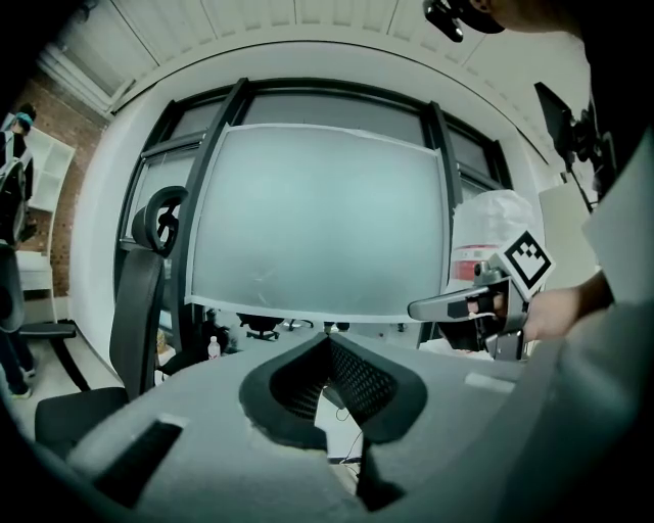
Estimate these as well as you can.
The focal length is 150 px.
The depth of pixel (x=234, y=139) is 83.3 centimeters.
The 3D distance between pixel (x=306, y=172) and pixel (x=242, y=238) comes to 54.5 centimeters.
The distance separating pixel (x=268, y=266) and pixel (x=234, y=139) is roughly 95.0 centimeters.
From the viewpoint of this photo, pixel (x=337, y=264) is 85.4 centimeters away.
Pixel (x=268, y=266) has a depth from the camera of 83.3 centimeters.
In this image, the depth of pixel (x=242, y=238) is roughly 82.8 centimeters.
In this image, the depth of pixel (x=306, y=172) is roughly 85.3 centimeters.
